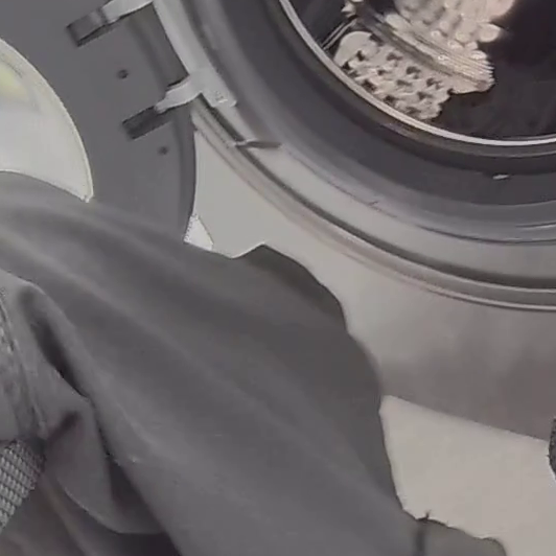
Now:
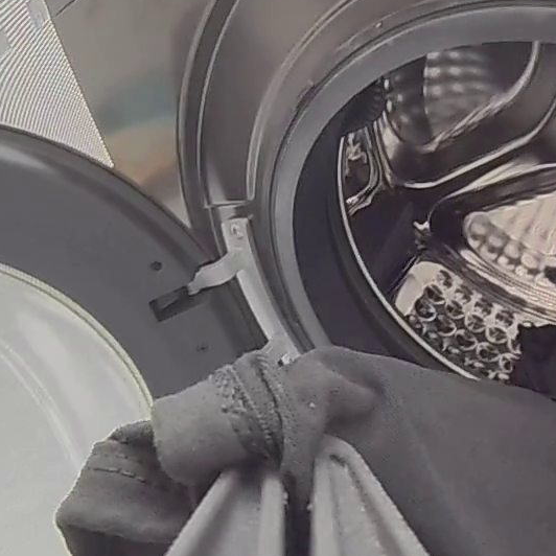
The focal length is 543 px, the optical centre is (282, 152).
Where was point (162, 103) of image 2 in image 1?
out of view
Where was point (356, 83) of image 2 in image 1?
out of view
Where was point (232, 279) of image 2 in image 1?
[149, 5]
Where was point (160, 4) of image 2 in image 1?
out of view
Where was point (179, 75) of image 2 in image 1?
out of view
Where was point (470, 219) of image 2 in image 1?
out of view
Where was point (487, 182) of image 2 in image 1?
out of view
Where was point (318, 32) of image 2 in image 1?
out of view
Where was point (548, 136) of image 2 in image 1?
out of view
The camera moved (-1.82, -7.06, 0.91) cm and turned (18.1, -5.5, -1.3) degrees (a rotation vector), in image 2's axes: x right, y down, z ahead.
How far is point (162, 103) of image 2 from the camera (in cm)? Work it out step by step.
Same point in image 1: out of view, so can't triangulate
Estimated depth ≈ 35.3 cm
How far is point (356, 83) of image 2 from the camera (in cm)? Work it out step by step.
Same point in image 1: out of view, so can't triangulate
Estimated depth ≈ 26.0 cm
